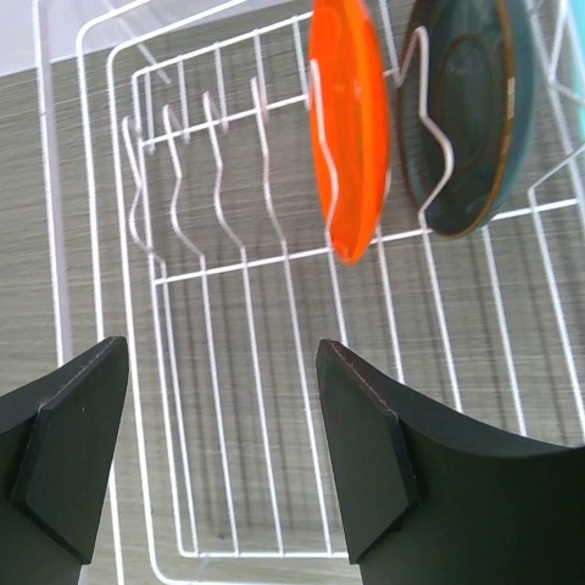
gap fingertips the dark round plate at 483,61	19.1 centimeters.
required lateral move for the orange plate at 344,42	Right.
the orange plate at 344,42 forward separation from fingertips along the gripper's pointing direction	14.2 centimeters.
